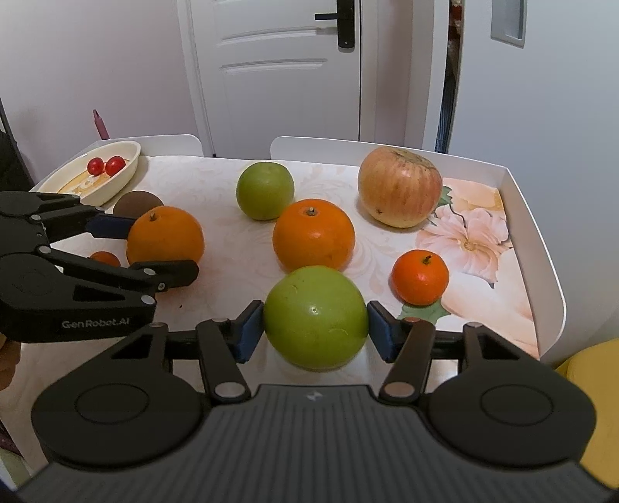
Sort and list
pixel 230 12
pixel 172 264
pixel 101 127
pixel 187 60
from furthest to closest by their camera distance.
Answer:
1. pixel 187 60
2. pixel 230 12
3. pixel 101 127
4. pixel 172 264

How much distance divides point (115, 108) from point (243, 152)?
683mm

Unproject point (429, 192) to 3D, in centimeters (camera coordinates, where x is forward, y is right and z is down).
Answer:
(20.7, 8.9, -3.4)

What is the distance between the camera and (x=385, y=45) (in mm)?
870

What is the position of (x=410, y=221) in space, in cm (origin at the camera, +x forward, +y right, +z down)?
(22.3, 7.9, -1.3)

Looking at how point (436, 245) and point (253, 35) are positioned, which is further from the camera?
point (253, 35)

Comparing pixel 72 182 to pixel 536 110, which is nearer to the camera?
pixel 536 110

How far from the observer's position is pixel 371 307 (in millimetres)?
127

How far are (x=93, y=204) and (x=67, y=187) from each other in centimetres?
15.7

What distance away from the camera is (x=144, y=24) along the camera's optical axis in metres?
0.779

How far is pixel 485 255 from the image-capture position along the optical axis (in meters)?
0.212

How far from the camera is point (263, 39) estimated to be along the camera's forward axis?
0.971m

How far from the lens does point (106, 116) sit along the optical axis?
789mm

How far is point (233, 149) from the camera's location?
1381 millimetres

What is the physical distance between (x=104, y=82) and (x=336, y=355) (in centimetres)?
114.9

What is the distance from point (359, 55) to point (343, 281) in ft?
3.538

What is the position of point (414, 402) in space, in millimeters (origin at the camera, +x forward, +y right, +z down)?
(53, 22, 36)

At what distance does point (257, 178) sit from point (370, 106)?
98.4 centimetres

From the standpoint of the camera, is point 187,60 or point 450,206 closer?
point 450,206

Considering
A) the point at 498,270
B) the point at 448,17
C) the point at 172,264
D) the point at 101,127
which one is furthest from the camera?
the point at 101,127

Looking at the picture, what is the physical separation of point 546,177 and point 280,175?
36.5 cm

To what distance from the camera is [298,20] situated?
2.918 ft

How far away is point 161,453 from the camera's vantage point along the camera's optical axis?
0.113ft
